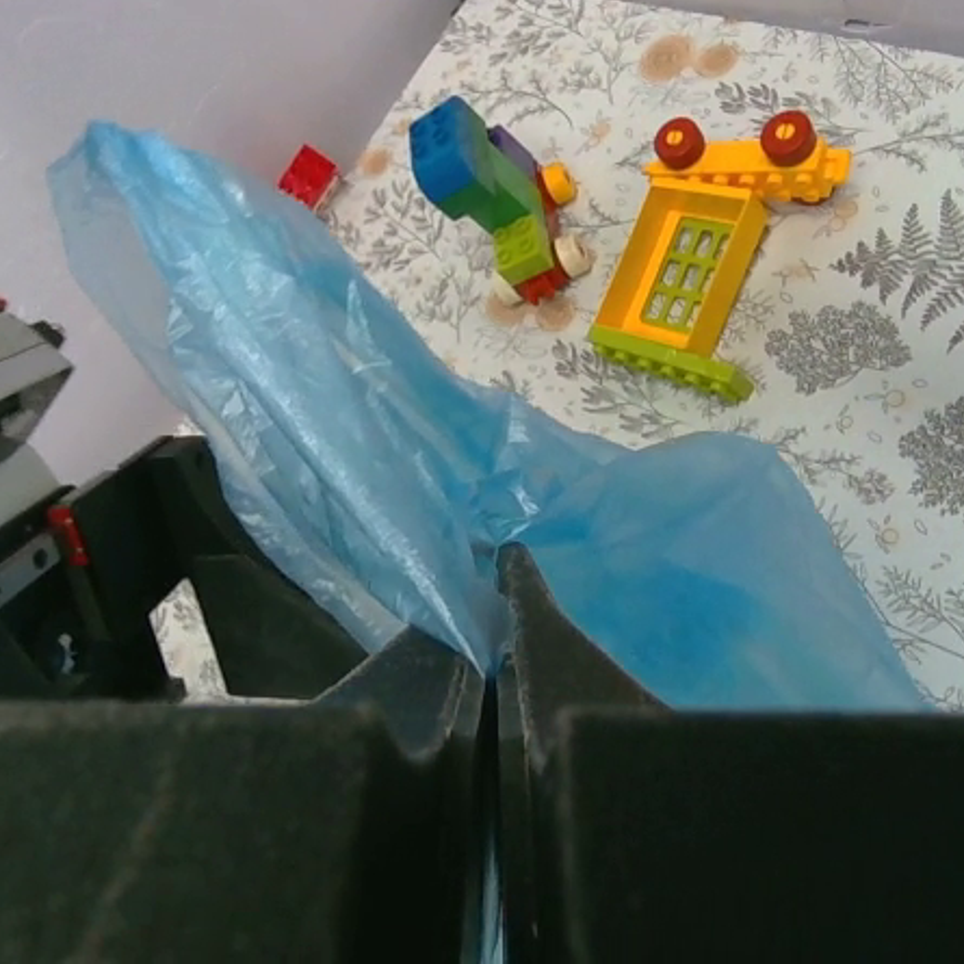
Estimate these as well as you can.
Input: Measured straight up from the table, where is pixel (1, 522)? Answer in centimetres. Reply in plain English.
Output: Its height is 30.4 centimetres.
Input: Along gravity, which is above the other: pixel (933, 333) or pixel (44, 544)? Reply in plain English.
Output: Pixel (44, 544) is higher.
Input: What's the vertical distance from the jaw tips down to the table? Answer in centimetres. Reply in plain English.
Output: The tips are 30.9 centimetres up.
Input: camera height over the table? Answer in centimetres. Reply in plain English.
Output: The camera is at 43.3 centimetres.
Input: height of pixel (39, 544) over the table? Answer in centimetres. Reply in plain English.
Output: It's 29.4 centimetres up.
